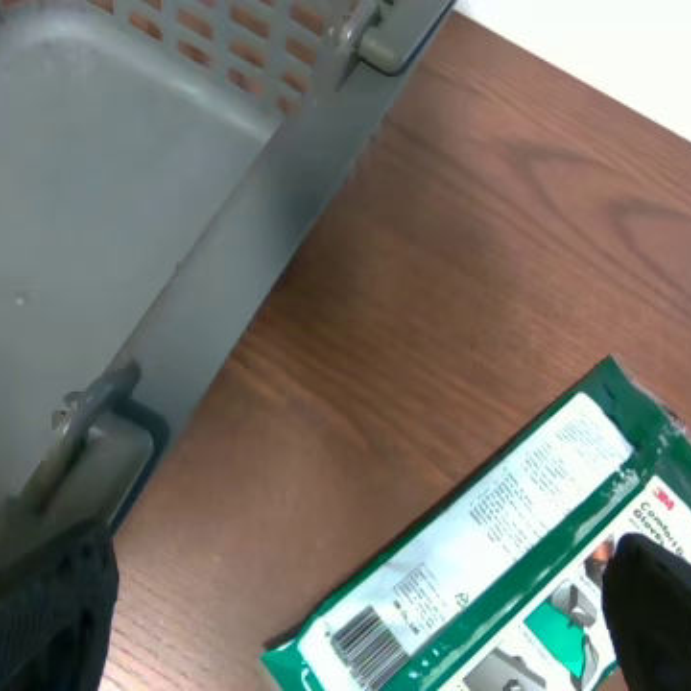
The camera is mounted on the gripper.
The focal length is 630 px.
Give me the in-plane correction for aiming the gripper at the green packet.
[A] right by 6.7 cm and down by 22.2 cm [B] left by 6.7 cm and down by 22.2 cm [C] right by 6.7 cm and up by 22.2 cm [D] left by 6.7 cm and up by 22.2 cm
A
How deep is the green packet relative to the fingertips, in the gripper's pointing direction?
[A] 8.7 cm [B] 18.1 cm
B
